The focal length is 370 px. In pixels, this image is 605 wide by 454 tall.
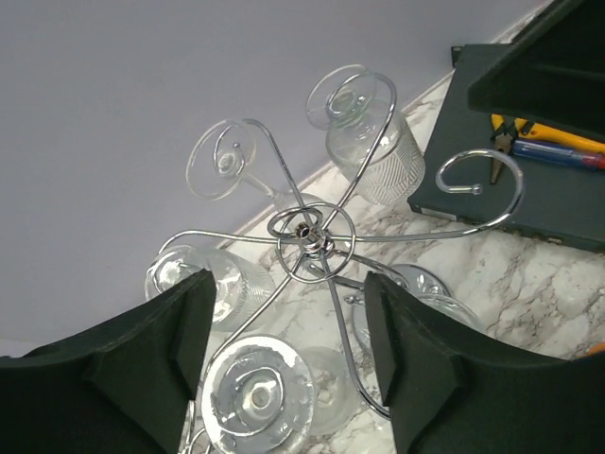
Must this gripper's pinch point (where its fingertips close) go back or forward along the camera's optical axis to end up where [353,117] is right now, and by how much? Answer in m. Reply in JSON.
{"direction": "forward", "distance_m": 0.112}

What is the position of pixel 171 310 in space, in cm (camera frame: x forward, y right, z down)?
(10.2, -3.7, 2.2)

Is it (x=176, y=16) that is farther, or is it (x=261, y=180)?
(x=261, y=180)

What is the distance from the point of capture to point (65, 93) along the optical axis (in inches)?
15.85

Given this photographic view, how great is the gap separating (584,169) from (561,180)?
0.03 meters

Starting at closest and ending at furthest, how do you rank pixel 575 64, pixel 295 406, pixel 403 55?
1. pixel 575 64
2. pixel 295 406
3. pixel 403 55

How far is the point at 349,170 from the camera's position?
0.29 m

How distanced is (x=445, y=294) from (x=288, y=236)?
1.049 ft

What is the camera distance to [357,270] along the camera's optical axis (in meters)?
0.57

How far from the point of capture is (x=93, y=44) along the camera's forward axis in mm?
380

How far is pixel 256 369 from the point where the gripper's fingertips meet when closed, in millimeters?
96

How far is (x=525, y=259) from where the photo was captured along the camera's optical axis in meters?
0.48

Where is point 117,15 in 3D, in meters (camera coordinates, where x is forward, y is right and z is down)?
(0.372, -0.191, -0.219)

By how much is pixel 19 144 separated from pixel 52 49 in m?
0.12

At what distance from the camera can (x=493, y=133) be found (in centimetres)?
51.0

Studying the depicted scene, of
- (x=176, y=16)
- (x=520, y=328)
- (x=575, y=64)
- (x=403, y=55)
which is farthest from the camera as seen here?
(x=403, y=55)

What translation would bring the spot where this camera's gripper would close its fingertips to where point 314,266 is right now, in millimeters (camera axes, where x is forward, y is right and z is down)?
(105, 13, 5)

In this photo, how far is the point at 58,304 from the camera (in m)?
0.64

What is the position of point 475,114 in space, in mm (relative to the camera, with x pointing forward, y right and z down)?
(541, 249, -171)

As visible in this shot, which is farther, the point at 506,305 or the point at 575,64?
the point at 506,305

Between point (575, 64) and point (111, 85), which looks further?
point (111, 85)

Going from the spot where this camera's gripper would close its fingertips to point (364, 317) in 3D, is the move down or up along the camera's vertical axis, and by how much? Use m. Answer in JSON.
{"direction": "down", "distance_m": 0.106}

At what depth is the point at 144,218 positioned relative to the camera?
58.8cm

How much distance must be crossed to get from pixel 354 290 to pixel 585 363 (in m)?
0.53

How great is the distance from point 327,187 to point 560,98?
0.51 m

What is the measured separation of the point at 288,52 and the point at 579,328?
497 mm

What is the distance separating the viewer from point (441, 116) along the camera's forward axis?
56.2cm
